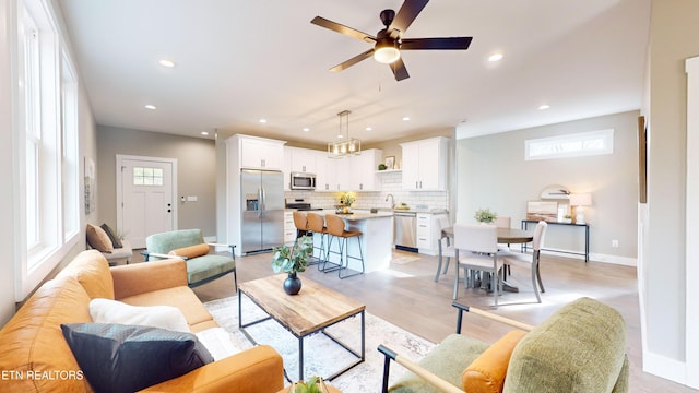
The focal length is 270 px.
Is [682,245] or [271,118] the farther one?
[271,118]

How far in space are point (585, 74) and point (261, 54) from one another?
12.2 ft

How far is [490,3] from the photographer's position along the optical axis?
1.96 meters

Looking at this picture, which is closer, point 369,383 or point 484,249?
point 369,383

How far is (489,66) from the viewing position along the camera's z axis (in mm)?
2908

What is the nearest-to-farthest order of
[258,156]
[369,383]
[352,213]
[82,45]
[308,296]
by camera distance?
[369,383]
[308,296]
[82,45]
[352,213]
[258,156]

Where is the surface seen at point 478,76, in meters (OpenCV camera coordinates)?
(1.54, -1.43, 3.17)

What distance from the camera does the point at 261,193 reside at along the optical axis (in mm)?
5680

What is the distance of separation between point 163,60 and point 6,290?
258 centimetres

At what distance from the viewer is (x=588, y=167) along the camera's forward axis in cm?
507

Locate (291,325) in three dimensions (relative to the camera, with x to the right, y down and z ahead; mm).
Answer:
(-367, 813, 1672)

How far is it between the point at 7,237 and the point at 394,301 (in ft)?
9.82

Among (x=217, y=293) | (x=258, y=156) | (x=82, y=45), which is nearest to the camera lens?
(x=82, y=45)

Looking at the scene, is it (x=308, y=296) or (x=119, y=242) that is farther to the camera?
(x=119, y=242)

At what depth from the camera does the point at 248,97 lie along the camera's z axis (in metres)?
3.85

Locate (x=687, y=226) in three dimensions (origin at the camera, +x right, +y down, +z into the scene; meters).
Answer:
(2.26, 0.20, 1.78)

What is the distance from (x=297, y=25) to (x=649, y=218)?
3.06 metres

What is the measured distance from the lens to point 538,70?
3.02 meters

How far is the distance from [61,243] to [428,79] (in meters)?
3.74

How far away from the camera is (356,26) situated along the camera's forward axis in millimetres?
2260

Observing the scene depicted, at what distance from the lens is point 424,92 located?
3660 millimetres

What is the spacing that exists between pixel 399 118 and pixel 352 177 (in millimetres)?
2786

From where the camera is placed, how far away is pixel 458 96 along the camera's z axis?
12.6 feet
